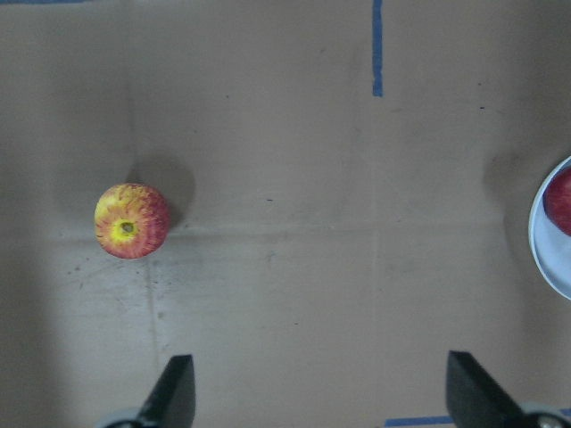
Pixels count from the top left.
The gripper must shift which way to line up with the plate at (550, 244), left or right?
right

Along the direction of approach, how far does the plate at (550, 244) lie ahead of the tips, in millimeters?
290

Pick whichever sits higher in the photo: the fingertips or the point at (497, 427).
The fingertips

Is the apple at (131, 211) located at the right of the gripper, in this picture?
No

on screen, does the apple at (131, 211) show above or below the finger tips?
Above

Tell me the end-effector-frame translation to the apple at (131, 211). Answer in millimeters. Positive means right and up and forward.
(-152, 39, 212)

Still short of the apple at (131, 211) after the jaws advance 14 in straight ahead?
No

